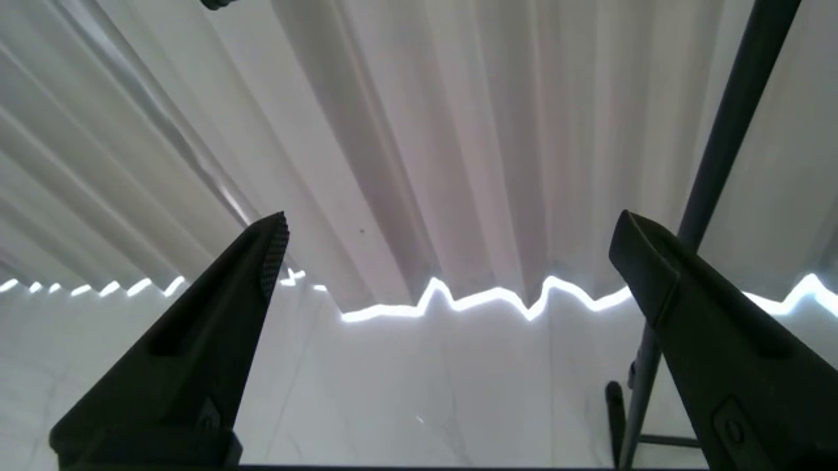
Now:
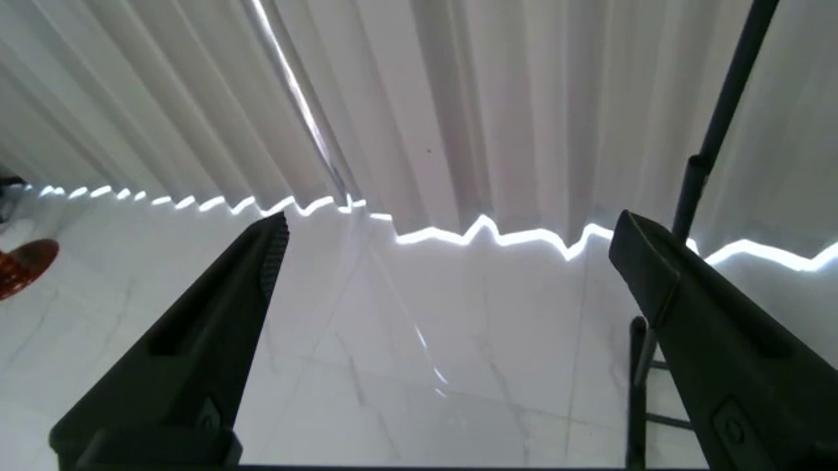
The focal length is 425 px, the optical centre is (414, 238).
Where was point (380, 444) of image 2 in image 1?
out of view
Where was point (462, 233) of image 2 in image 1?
[415, 303]
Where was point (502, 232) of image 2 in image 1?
[456, 296]
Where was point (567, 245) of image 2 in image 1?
[527, 305]
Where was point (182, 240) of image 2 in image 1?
[107, 336]
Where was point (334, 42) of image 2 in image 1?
[236, 123]
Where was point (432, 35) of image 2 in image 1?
[345, 110]
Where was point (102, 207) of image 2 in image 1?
[14, 303]
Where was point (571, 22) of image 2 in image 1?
[496, 87]
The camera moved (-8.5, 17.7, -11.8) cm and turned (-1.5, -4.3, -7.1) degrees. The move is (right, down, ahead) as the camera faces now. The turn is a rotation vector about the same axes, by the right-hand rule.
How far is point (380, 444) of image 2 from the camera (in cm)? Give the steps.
In image 1: out of view, so can't triangulate
Depth ≈ 107.1 cm
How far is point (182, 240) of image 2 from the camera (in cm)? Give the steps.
In image 1: (107, 336)
Lens distortion: small
Corrected for the turn = (107, 336) rotated by (1.5, 4.3, 7.1) degrees = (146, 285)
Shift in y = 285 − 240 = 45 px
Pixels from centre = 285 − 238 = 47 px
Depth = (focal length × move down − pixels from centre × move ahead) ÷ shift = (425 × 17.7 − 47 × (-11.8)) ÷ 45 = (7522.5 − (-554.6)) ÷ 45 = 8077.1 ÷ 45 = 179.5 cm
